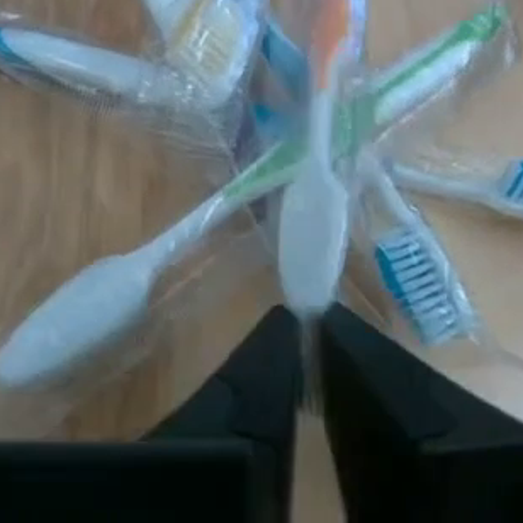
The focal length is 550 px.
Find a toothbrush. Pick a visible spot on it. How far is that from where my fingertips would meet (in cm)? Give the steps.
Where the fingertips would meet: pixel (310, 319), depth: about 11.0 cm
Toothbrush: pixel (420, 277), depth: about 13.4 cm
Ahead = object depth - fingertip depth = 13.4 - 11.0 = 2.4 cm
Right of the fingertips: about 2.9 cm
Down from the fingertips: about -0.6 cm
Distance = sqrt(ahead^2 + right^2 + down^2) = sqrt(2.4^2 + 2.9^2 + (-0.6)^2) = 3.8 cm
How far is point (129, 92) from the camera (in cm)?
14.1
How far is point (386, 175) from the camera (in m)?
0.145
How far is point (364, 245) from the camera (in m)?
0.138
